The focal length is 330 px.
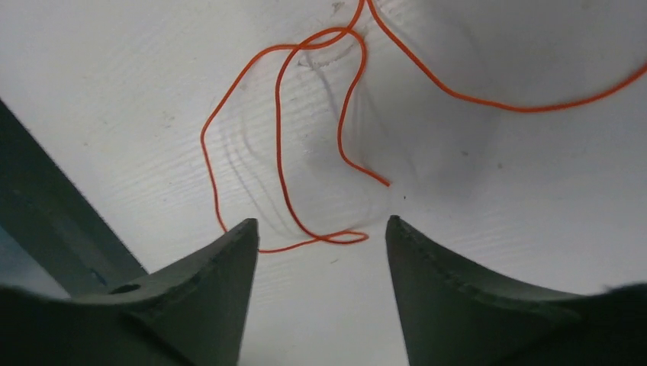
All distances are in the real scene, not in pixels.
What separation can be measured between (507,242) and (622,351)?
150mm

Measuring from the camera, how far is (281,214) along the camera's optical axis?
8.09 inches

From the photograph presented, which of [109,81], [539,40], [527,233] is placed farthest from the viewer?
[109,81]

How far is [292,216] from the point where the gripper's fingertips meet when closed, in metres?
0.057

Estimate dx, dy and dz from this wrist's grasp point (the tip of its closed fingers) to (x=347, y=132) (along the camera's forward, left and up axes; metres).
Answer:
(0.016, -0.014, 0.043)

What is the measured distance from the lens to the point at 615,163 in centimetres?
13.8

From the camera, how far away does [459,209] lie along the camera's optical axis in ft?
0.554

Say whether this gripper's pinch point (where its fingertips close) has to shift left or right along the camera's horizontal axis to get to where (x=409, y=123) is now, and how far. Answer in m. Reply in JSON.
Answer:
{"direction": "right", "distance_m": 0.042}

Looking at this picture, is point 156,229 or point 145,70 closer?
point 145,70

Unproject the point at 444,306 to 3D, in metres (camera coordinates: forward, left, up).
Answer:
(0.079, -0.030, -0.030)

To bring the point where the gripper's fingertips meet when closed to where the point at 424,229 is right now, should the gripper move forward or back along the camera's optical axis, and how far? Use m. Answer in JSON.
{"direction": "forward", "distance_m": 0.032}

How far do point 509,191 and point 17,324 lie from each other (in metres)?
0.173

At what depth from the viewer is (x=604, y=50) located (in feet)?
0.394

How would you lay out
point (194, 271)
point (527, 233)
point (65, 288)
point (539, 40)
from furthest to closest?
point (65, 288)
point (527, 233)
point (539, 40)
point (194, 271)

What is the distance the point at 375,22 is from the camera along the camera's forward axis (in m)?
0.137

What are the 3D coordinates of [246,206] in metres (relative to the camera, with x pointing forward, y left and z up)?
(0.210, 0.048, -0.015)

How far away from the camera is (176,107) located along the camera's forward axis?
186 millimetres

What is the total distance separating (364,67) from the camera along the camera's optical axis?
14.7 cm

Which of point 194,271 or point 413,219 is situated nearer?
point 194,271

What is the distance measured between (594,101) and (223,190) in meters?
0.192

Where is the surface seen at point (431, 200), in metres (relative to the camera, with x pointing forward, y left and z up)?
(0.171, -0.057, -0.009)

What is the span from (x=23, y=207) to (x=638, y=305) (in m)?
0.379

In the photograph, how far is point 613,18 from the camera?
0.115 metres

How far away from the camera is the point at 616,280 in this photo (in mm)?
164

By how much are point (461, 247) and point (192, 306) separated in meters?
0.150

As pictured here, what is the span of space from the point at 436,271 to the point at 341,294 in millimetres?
154

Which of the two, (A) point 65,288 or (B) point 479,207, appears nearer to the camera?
(B) point 479,207
